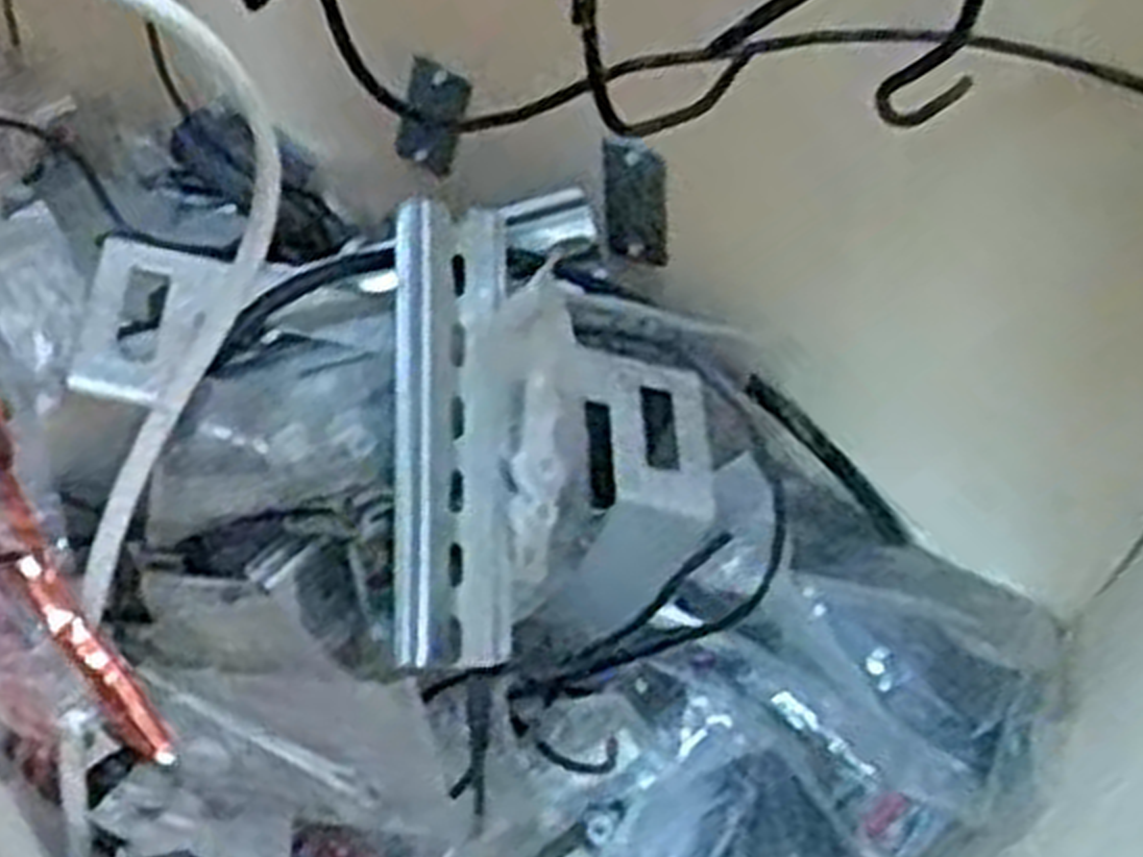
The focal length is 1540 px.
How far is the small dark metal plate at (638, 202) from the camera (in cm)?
48.2
